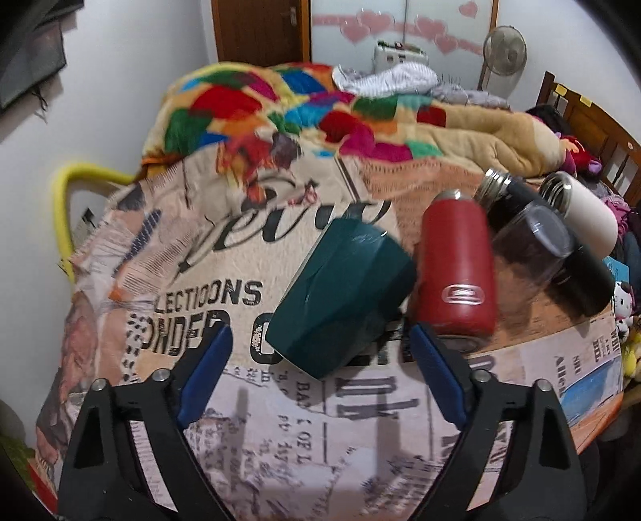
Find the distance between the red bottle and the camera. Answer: 136 mm
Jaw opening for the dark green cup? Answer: 61 mm
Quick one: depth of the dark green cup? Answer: 126 mm
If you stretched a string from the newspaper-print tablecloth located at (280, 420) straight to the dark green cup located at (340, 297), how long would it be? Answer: 100 mm
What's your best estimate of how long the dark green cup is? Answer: 88 mm
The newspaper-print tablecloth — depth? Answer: 141 mm
